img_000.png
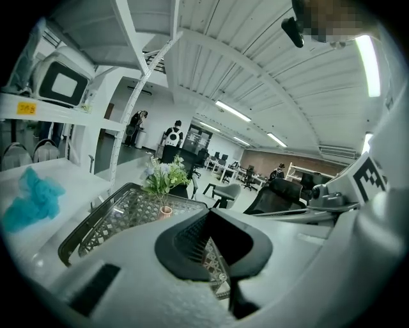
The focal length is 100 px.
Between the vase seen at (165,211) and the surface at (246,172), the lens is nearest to the vase seen at (165,211).
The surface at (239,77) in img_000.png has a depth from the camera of 167 cm.
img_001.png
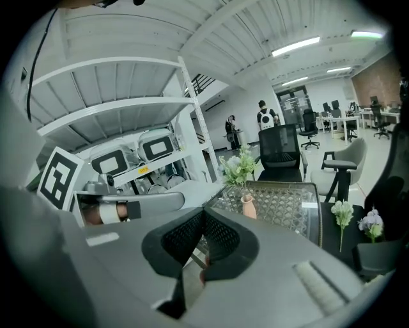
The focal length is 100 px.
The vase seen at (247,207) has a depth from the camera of 34 cm.
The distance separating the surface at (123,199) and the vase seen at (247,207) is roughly 39 cm.
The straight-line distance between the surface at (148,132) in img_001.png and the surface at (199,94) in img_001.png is 392 cm.
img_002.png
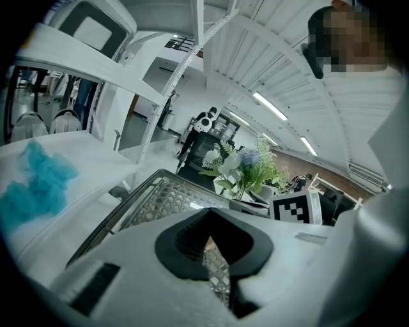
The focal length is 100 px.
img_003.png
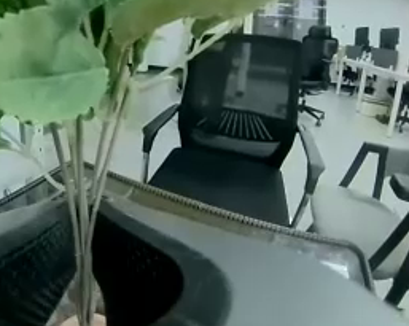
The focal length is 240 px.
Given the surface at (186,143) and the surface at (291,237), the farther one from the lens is the surface at (186,143).
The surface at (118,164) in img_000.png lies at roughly 146 cm from the camera.
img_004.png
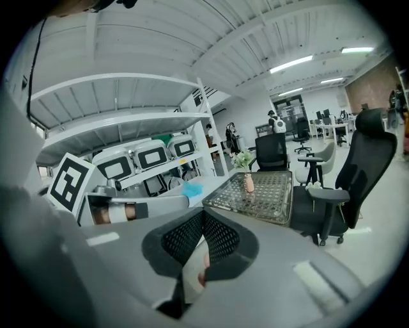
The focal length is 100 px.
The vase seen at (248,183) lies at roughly 67 cm from the camera.
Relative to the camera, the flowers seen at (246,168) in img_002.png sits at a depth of 20 cm.
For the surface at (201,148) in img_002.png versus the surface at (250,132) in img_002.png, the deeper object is the surface at (250,132) in img_002.png.
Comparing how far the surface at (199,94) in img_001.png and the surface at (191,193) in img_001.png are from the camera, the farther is the surface at (199,94) in img_001.png.
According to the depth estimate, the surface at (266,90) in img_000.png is 169 cm from the camera.
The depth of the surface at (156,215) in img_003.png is 46 cm.
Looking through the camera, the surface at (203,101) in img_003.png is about 105 cm away.
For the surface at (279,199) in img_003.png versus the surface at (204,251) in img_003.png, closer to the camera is the surface at (204,251) in img_003.png.
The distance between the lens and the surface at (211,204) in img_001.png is 60 cm.
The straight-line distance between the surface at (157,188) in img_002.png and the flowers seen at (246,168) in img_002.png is 39 cm.
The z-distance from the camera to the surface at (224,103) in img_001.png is 406 cm.
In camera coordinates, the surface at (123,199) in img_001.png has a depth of 8 cm.
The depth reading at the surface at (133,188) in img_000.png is 55 cm.
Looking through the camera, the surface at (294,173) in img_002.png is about 340 cm away.
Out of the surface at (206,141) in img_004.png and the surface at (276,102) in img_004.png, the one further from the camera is the surface at (276,102) in img_004.png.
